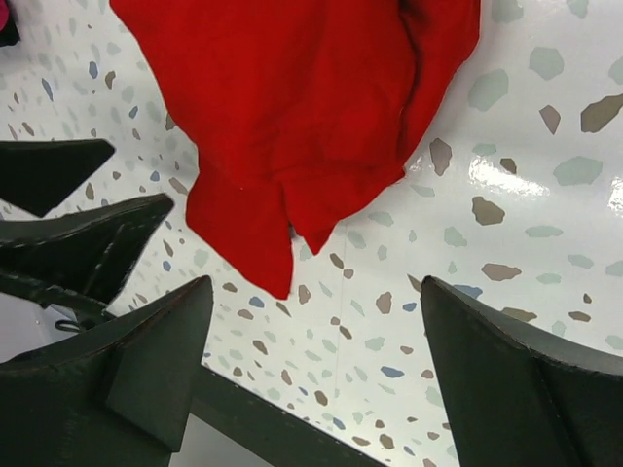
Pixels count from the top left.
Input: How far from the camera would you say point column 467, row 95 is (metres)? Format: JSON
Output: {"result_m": 0.193}
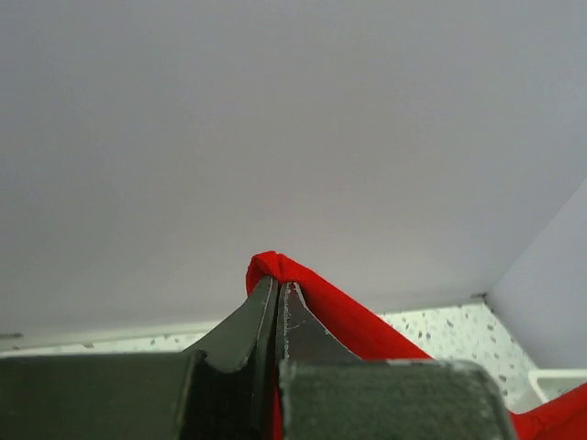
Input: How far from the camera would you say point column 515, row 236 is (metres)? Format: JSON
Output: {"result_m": 0.889}
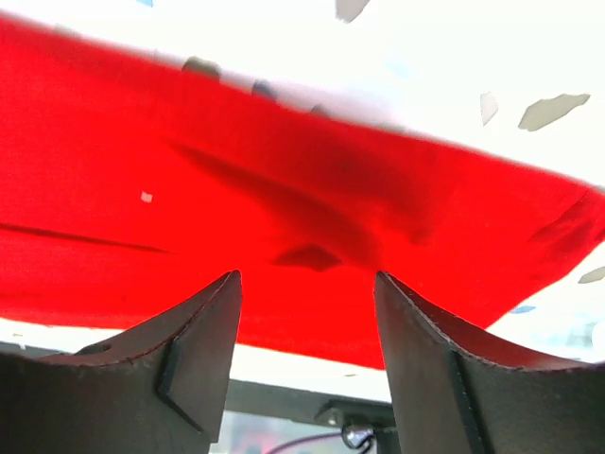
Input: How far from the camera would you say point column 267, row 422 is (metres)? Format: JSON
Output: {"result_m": 0.470}
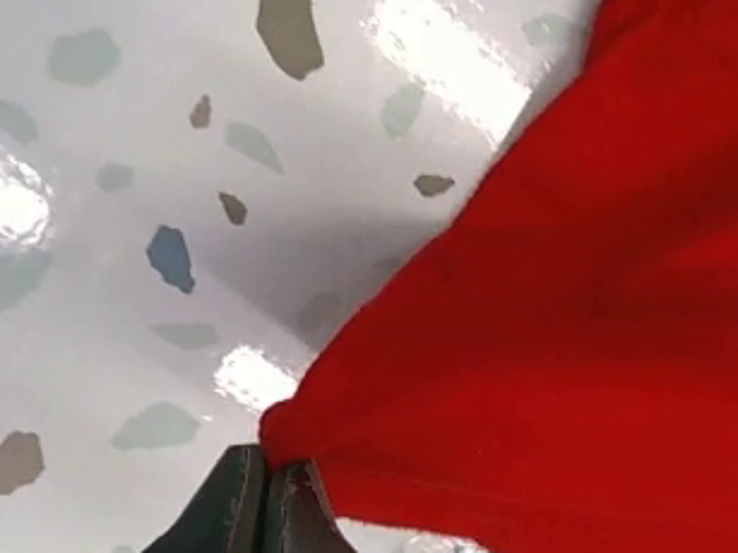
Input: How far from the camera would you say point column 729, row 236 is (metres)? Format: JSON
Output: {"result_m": 0.227}
